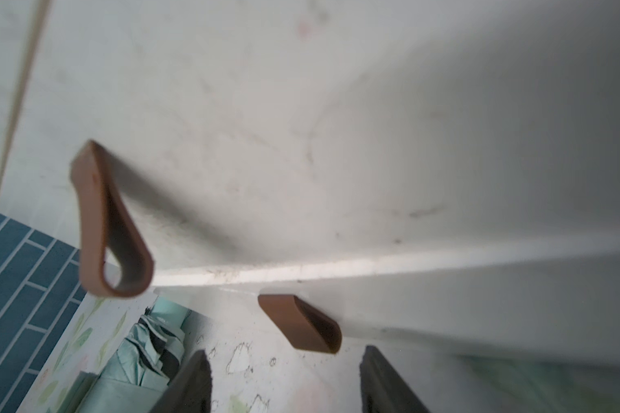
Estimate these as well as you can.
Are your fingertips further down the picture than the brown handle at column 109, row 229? Yes.
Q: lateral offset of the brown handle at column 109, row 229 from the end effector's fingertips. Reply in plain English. I need to move sideways to line up with the brown handle at column 109, row 229, and the move is 1.5 inches to the left.
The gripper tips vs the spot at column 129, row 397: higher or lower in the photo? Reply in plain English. In the photo, the gripper tips appear higher than the spot at column 129, row 397.
